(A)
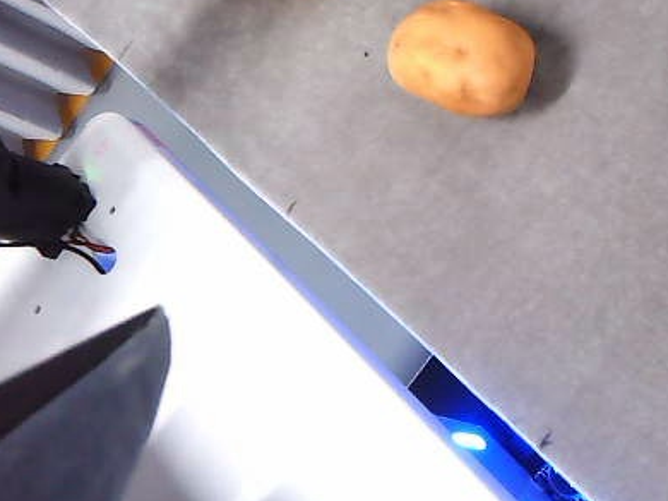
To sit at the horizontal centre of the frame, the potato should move left.
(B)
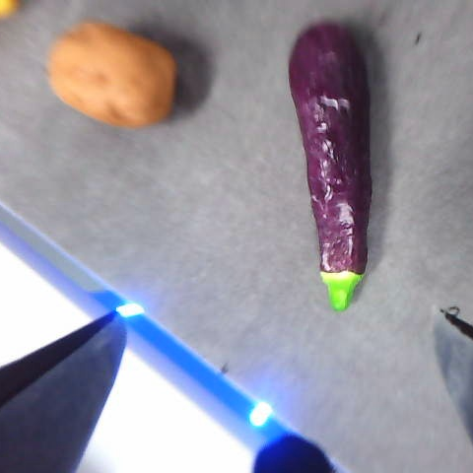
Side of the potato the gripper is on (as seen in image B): right
